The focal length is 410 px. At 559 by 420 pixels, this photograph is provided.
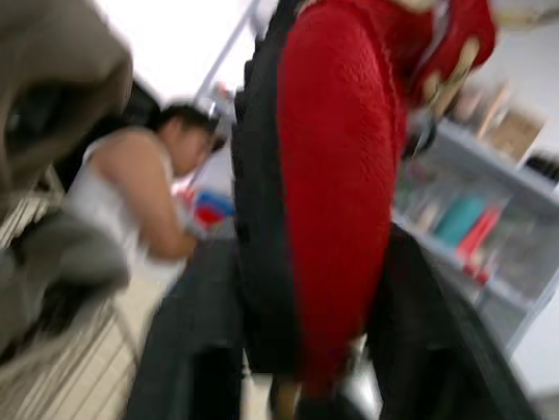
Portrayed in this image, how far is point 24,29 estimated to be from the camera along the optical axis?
0.575ft

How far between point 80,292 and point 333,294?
0.661ft

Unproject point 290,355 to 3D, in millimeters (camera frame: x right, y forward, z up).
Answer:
(2, 71, -25)

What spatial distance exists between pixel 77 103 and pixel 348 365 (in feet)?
0.66

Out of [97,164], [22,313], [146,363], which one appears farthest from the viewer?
[97,164]

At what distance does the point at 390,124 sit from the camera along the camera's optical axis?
0.07 metres

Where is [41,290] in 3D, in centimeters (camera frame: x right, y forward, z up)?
(-12.2, 20.5, -4.1)

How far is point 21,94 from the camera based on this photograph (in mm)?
182

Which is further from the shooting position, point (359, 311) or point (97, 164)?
point (97, 164)

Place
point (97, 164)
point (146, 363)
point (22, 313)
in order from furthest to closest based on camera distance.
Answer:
point (97, 164)
point (22, 313)
point (146, 363)

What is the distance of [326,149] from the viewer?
0.06m

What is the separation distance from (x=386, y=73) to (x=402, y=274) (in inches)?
1.33

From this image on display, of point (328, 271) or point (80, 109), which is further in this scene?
point (80, 109)

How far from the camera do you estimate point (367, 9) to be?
2.87 inches

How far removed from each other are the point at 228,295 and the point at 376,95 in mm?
39

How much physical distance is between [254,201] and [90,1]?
193mm

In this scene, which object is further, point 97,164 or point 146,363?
point 97,164

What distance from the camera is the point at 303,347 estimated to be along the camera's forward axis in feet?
0.23

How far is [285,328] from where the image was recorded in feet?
0.22

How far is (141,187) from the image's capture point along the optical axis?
0.95 meters

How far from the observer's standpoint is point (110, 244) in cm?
23.9

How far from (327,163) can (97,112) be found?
192 millimetres

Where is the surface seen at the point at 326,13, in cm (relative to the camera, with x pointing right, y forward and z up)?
(0.8, 6.6, 3.2)
